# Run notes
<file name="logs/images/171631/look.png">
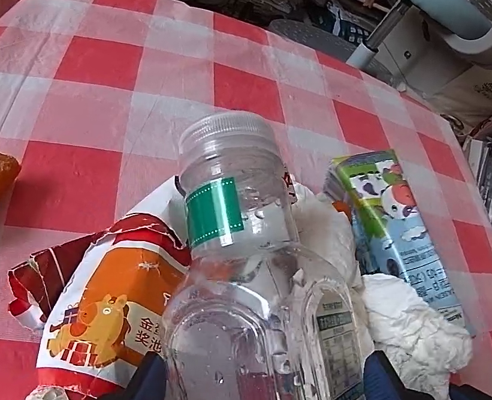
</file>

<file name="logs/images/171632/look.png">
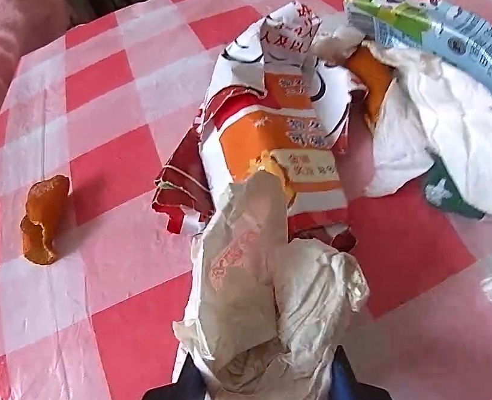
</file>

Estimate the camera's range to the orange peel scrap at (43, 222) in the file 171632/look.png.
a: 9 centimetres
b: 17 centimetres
b: 17 centimetres
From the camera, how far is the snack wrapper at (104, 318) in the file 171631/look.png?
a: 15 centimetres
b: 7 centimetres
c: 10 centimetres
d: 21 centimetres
c: 10 centimetres
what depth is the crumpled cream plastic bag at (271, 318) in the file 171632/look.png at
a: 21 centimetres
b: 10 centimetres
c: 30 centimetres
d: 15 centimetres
b: 10 centimetres
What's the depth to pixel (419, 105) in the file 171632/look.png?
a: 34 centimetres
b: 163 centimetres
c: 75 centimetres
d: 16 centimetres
d: 16 centimetres
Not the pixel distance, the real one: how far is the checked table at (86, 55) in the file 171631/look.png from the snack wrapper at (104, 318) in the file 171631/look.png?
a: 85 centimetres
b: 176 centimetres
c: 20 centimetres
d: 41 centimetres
c: 20 centimetres
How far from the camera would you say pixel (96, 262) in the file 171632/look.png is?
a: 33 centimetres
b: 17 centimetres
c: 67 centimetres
b: 17 centimetres
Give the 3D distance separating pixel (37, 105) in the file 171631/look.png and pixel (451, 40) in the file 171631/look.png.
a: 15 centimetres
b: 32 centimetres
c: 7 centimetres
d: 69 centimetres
d: 69 centimetres
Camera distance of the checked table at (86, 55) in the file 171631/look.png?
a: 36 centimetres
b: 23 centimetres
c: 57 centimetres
b: 23 centimetres
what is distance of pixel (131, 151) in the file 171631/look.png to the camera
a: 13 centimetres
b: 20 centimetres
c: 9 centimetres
b: 20 centimetres
